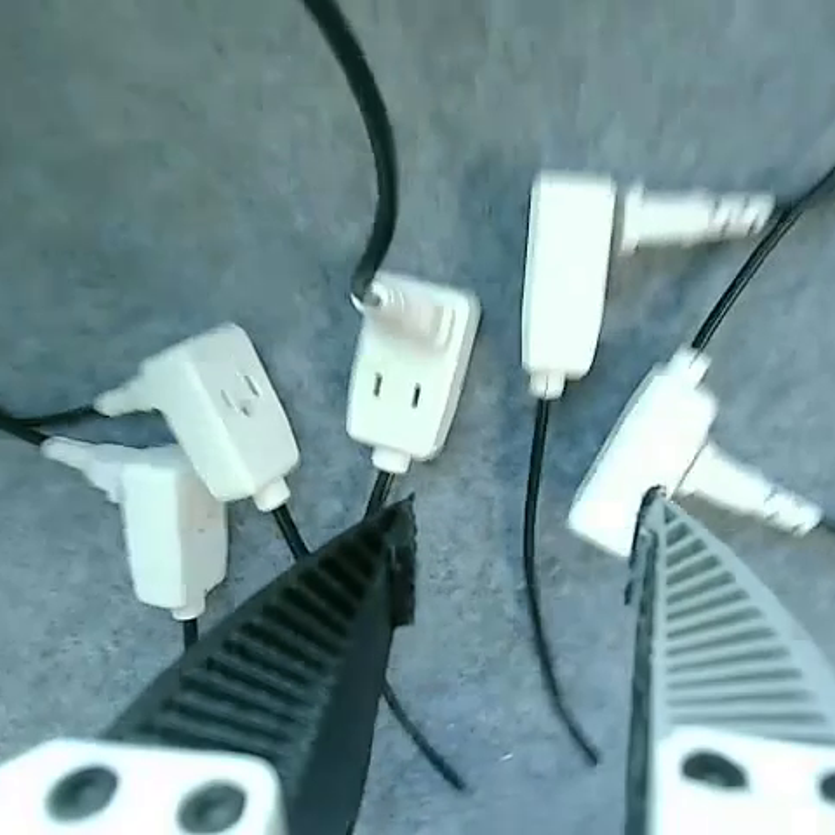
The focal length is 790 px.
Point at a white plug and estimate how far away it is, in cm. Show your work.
Position in the image: (207, 383)
Edges: (152, 357), (296, 463)
Size in pixels = √((296 - 152)² + (463 - 357)²) = 179 px
True size ≈ 5.4 cm
Depth = focal length × true size / size in pixels = 790 × 5.4 / 179 = 23.8 cm
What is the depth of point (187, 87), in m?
0.241
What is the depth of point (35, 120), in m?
0.252
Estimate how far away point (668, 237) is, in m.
0.212
